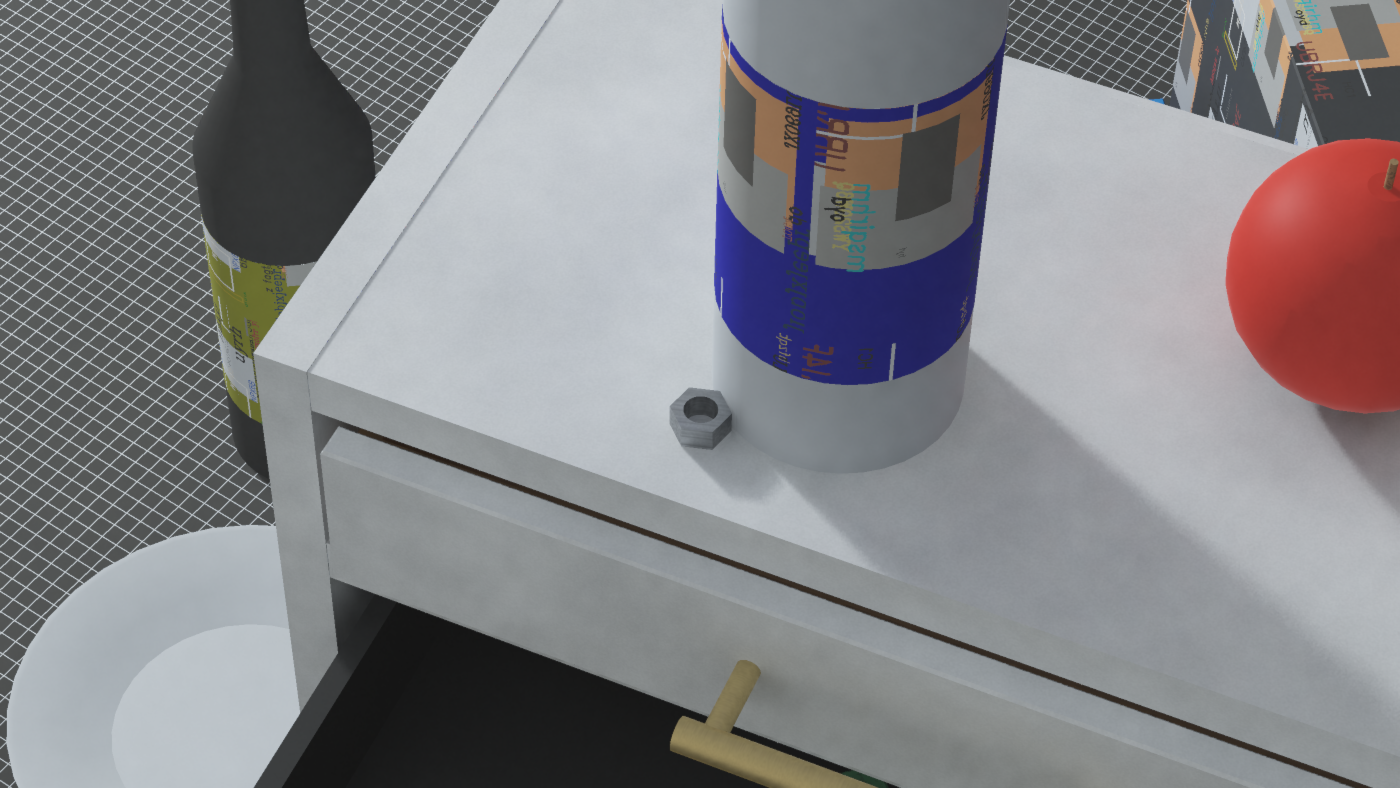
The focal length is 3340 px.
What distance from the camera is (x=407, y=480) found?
1001mm

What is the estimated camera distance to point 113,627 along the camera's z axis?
1462mm

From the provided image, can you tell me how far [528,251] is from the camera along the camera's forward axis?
1.035 m

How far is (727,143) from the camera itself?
2.987ft

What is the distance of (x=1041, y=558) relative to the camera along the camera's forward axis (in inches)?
37.82

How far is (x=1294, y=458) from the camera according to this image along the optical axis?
38.83 inches

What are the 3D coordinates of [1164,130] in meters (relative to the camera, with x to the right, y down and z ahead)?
(0.149, -0.085, 1.074)

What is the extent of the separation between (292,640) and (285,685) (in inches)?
13.52

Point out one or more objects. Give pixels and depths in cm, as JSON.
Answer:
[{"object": "nut", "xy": [700, 406], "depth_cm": 99.0}]

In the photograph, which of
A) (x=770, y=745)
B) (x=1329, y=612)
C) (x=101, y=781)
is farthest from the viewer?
(x=101, y=781)

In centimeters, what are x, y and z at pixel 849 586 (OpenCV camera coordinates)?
(4.3, 5.6, 96.6)

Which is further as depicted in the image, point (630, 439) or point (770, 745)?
point (770, 745)

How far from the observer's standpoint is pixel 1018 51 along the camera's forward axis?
172.5cm

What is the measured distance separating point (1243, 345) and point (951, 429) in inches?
3.81

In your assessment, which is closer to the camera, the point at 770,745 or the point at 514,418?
the point at 514,418

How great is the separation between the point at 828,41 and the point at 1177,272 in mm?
223

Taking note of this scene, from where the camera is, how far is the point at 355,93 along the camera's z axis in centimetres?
169.7

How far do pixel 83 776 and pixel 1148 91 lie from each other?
0.652 metres
